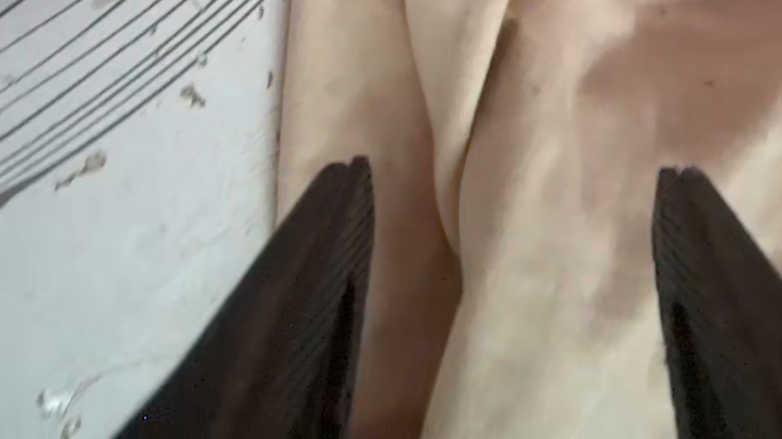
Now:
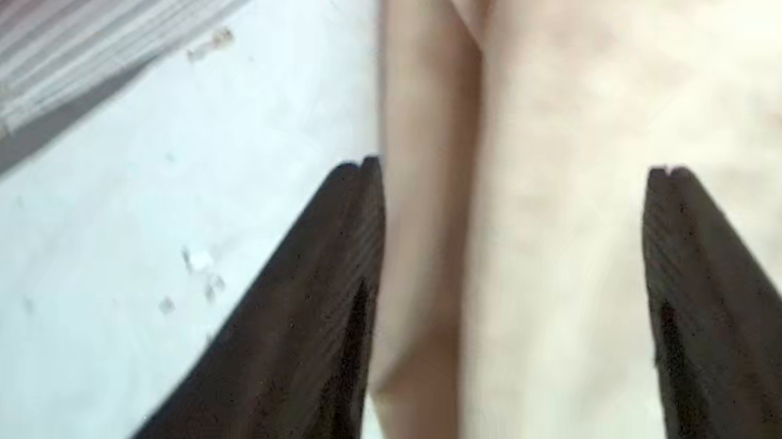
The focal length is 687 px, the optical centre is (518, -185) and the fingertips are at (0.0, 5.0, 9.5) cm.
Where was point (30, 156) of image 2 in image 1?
out of view
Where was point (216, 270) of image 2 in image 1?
[75, 411]
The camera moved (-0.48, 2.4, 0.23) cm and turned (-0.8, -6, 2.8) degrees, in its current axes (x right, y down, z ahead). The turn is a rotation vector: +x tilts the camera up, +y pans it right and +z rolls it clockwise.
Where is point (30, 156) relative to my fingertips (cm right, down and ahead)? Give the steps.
In image 1: out of view, so can't triangulate
Depth ~ 13.1 cm
Right of the camera ~ -9.3 cm
Down from the camera ~ 6.1 cm
Offset = (right, down, depth) - fingertips = (-9.3, 6.1, 13.1) - (0.0, 5.0, 9.5) = (-9.3, 1.1, 3.6) cm
If I closed now, would that point be between the fingertips? no
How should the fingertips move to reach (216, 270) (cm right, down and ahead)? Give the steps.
In image 1: (75, 411)
Lens distortion: small
Corrected for the turn = (75, 411) rotated by (0.8, 6, -2.8) degrees = (202, 380)
Parallax in y = 380 - 270 = 110 px
Pixels from centre = 380 - (-185) = 565 px
Depth = (focal length * move down - pixels from centre * move ahead) / parallax = (687 * 2.4 - 565 * 0.23) / 110 = (1648.8 - 129.95) / 110 = 1518.85 / 110 = 13.8 cm
Right of the camera ~ -6.1 cm
Down from the camera ~ 8.6 cm
Offset = (right, down, depth) - fingertips = (-6.1, 8.6, 13.8) - (0.0, 5.0, 9.5) = (-6.1, 3.6, 4.3) cm
If I closed now, would that point be between the fingertips? no
